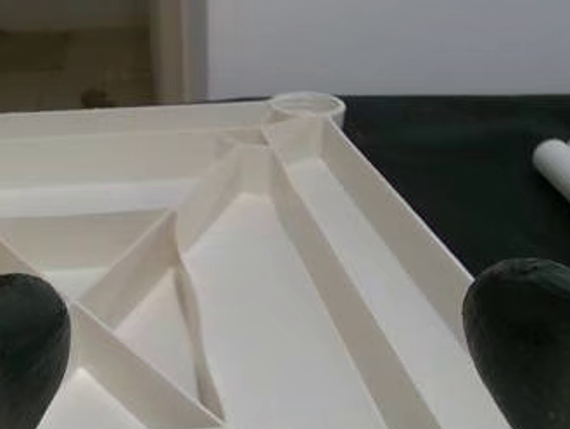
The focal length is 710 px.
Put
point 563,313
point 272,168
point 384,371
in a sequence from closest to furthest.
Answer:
point 563,313
point 384,371
point 272,168

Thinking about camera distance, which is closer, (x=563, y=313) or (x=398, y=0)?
(x=563, y=313)

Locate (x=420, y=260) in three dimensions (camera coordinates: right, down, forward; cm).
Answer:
(6.2, 2.2, 33.4)

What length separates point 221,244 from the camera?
37.1 cm

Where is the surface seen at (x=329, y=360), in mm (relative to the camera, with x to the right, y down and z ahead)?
(18, 60, 291)

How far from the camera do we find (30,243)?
1.105 feet

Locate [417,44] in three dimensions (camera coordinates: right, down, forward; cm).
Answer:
(10.0, -13.0, 56.3)

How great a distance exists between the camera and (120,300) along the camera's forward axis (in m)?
0.300

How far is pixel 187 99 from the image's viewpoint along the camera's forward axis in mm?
591

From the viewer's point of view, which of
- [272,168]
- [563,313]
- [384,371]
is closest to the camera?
[563,313]

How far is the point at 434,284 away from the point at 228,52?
285 millimetres

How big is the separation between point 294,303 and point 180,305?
5.3 centimetres

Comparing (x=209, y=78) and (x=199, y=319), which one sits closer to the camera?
(x=199, y=319)

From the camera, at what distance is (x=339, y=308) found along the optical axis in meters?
0.314

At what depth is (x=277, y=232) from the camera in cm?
38.5

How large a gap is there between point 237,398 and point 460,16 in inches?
15.62

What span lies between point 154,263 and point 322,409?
11.2cm

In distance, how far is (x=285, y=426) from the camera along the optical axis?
0.258 metres

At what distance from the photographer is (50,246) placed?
1.114ft

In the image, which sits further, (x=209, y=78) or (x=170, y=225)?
(x=209, y=78)

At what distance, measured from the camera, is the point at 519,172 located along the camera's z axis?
0.512 metres

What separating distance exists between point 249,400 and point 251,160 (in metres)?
0.190

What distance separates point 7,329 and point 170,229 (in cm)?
26.4
